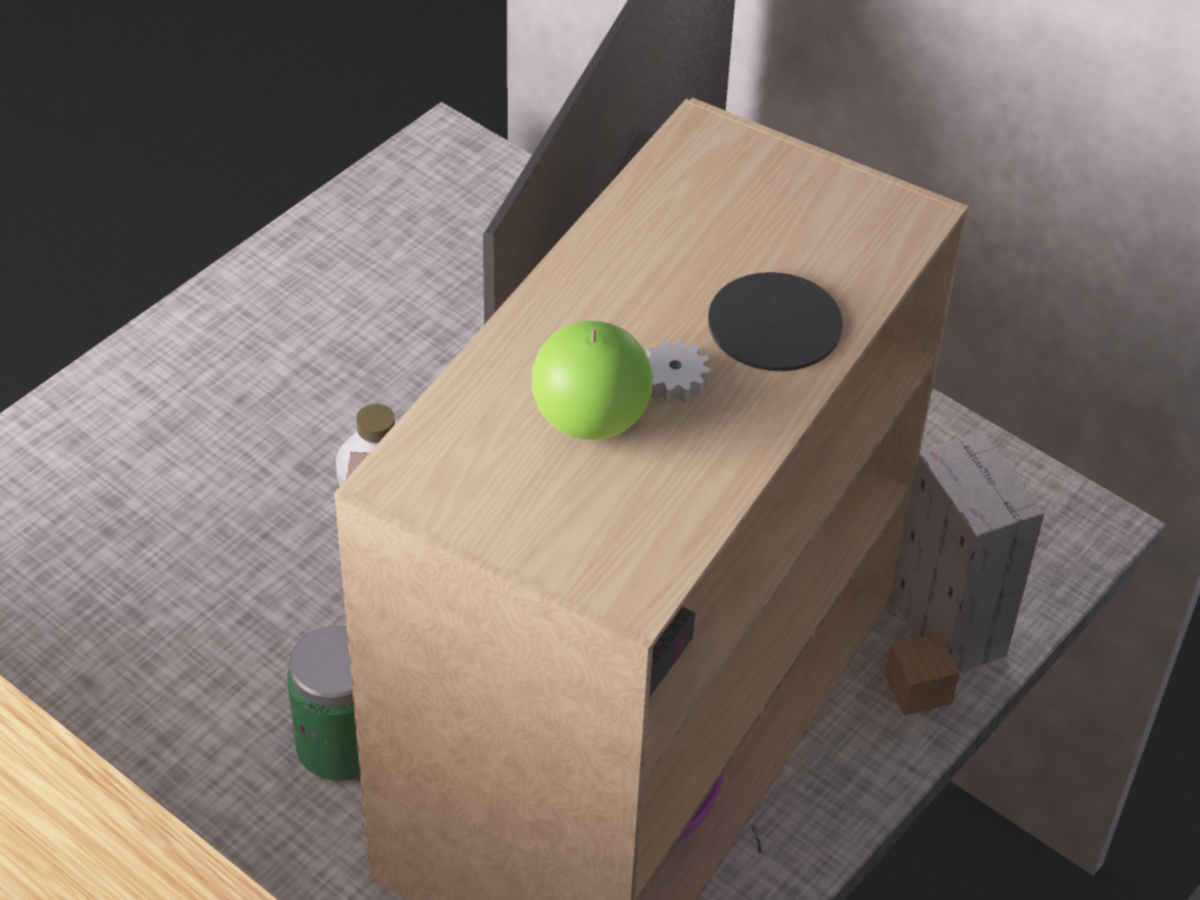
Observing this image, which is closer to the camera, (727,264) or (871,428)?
(727,264)

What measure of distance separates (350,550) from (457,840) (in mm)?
280

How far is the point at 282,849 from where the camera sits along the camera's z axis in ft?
5.629

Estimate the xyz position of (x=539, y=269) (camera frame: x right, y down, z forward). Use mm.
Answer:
(-40, -119, 1512)

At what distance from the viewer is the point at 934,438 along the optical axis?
2012 mm

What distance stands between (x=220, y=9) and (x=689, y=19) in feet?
5.830

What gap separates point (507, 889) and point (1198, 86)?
830 mm

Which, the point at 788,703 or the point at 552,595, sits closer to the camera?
the point at 552,595

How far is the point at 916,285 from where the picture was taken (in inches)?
64.18

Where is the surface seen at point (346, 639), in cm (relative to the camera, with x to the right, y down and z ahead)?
(-18.9, 14.2, 170.8)

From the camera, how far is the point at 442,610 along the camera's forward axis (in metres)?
1.395

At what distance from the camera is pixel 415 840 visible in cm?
161.8

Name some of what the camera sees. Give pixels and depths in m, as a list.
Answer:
- coaster (775, 321): 1.479 m
- block (921, 674): 1.789 m

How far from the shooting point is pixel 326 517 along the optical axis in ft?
6.344

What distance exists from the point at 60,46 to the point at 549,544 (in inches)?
91.84

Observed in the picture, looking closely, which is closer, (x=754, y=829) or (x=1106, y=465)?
(x=754, y=829)

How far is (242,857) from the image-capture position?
171.0cm

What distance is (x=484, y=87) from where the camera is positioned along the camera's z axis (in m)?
3.411
